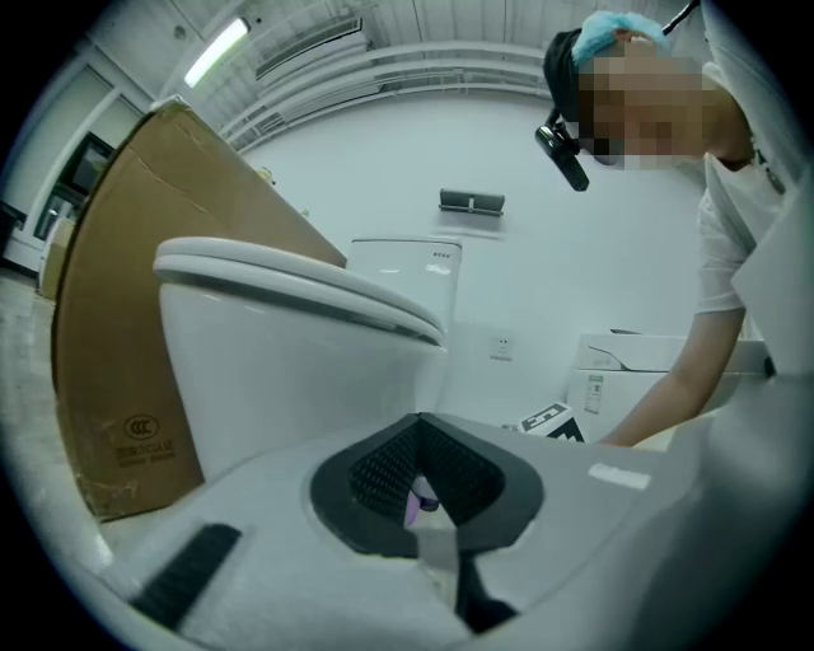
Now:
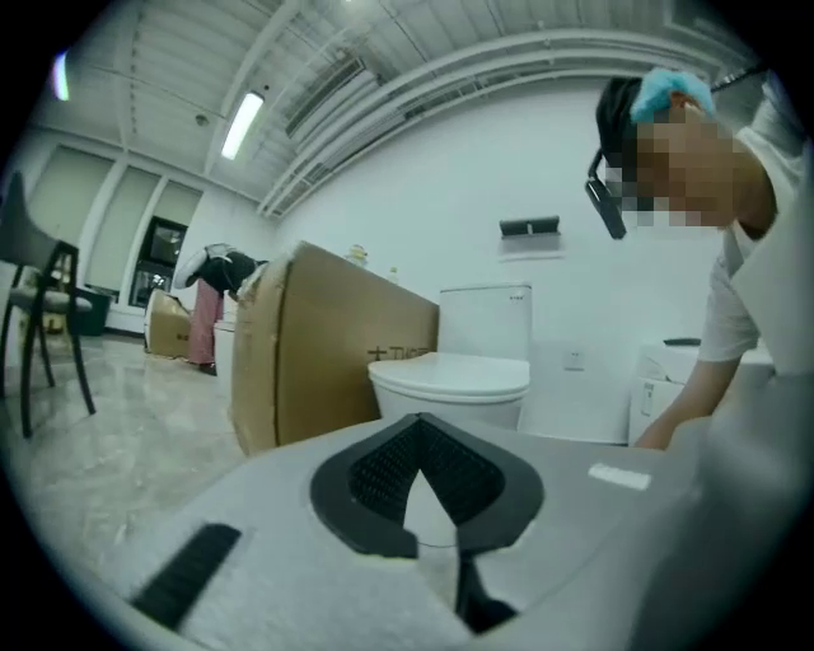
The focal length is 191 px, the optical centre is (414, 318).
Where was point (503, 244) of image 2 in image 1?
[440, 215]
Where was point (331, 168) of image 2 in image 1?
[287, 121]
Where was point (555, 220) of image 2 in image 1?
[500, 200]
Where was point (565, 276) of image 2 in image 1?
[501, 257]
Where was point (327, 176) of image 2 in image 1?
[280, 129]
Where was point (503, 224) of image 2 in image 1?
[443, 193]
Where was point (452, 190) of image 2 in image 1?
[400, 158]
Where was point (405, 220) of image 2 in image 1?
[342, 179]
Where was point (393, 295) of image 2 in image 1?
[279, 213]
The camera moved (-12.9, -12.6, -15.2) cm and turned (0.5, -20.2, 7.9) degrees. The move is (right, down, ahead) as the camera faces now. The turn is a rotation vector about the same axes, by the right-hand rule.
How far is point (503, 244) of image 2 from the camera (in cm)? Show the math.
Match in image 1: (440, 215)
Lens distortion: too large to triangulate
Estimated depth ≈ 92.7 cm
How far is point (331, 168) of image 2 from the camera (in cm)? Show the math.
Match in image 1: (287, 121)
Lens distortion: too large to triangulate
Estimated depth ≈ 208.6 cm
